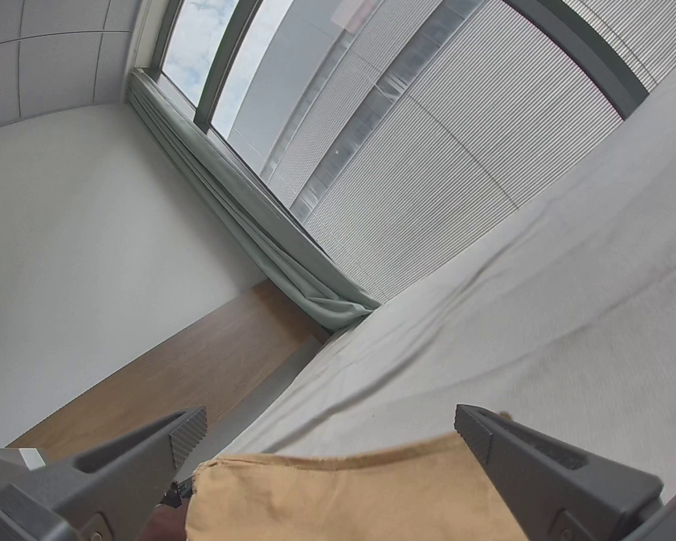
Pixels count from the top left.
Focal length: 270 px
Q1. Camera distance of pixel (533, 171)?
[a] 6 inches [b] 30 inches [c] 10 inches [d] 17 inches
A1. b

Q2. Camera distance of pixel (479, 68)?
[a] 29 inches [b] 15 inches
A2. a

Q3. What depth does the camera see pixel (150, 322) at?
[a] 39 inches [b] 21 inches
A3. a

